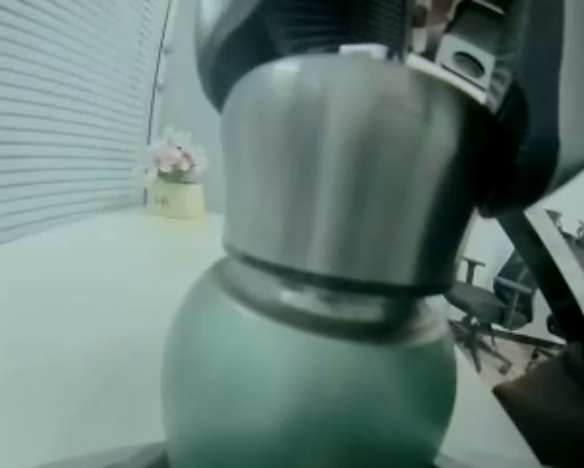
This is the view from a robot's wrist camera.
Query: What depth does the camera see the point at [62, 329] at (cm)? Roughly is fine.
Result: Depth: 18 cm.
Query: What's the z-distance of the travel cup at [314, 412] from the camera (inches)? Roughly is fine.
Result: 2 in.
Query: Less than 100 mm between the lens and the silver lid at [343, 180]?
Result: yes
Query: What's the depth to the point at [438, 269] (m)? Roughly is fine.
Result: 0.06 m, roughly.
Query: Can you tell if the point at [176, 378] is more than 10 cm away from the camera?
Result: no
